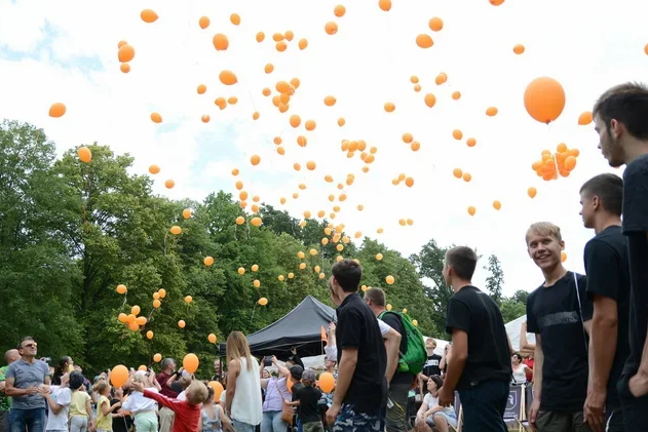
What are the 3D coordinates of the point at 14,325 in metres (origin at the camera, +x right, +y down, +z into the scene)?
(-10.97, 3.90, 23.09)

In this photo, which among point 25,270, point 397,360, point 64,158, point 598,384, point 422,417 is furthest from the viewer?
point 64,158

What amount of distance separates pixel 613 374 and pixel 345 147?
26.3ft

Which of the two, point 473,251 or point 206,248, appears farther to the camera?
point 206,248

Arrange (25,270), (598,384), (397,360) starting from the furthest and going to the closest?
(25,270) → (397,360) → (598,384)

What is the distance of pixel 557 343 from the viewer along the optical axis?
3.54 meters

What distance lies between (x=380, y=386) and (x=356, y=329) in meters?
0.37

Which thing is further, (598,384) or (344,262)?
(344,262)

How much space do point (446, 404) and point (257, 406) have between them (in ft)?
9.21

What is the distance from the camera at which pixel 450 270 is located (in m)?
4.09

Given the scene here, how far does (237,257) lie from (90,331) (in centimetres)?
1112

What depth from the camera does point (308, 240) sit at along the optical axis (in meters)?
54.1

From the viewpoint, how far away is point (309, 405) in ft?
30.4

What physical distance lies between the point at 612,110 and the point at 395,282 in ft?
161

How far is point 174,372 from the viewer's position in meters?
10.9

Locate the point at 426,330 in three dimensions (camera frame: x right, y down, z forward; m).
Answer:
(8.08, 9.06, 51.61)

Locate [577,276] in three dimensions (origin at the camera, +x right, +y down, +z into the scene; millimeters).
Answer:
(1409, 337, 3646)

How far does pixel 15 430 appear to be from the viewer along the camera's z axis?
714cm

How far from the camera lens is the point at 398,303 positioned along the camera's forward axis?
48.0 meters

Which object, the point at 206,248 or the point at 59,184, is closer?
the point at 59,184

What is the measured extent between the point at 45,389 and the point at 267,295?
31094mm

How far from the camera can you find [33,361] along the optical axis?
23.8 ft

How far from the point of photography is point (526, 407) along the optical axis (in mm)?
10786
